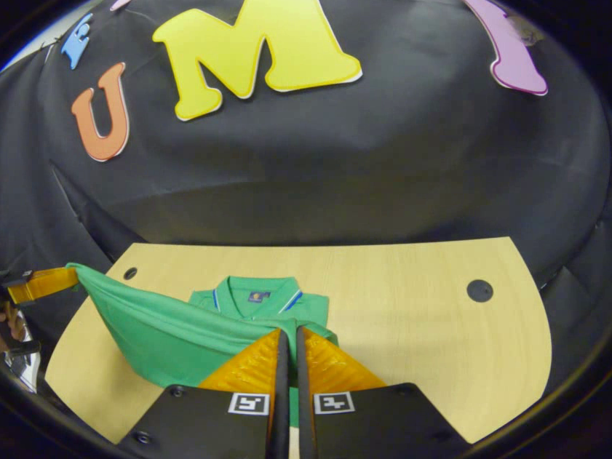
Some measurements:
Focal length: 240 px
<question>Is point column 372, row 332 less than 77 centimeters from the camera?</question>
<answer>Yes</answer>
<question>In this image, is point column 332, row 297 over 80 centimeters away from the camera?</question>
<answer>No</answer>
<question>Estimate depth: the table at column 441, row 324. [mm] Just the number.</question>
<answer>295</answer>
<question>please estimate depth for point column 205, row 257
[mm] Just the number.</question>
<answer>551</answer>
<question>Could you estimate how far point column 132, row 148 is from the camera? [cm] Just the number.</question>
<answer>41.5</answer>
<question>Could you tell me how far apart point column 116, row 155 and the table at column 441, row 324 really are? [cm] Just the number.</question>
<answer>82.5</answer>
